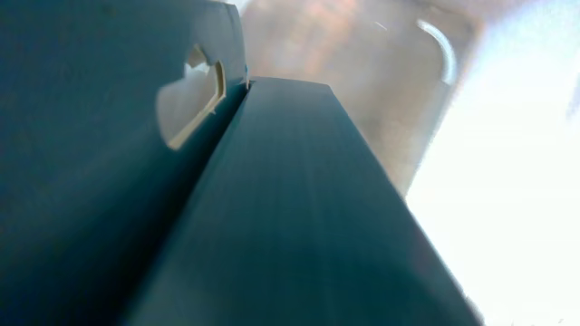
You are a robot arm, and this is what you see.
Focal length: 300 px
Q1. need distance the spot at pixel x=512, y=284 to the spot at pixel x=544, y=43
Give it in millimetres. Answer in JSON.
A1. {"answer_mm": 140}

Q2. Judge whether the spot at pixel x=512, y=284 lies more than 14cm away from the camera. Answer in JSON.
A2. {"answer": true}

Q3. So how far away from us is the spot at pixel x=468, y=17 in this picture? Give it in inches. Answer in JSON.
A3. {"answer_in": 6.5}

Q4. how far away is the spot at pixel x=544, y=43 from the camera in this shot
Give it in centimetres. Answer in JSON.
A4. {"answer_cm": 16.1}

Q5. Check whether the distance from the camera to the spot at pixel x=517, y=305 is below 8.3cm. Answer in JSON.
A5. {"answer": false}

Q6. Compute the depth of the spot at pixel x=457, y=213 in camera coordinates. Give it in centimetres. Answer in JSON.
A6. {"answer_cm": 17.7}

